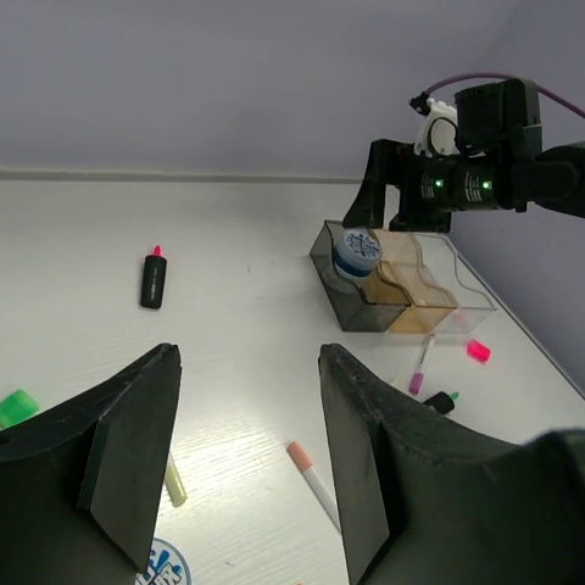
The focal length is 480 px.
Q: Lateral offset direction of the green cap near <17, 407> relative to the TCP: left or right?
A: Left
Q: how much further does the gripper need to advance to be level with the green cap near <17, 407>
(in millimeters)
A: 103 millimeters
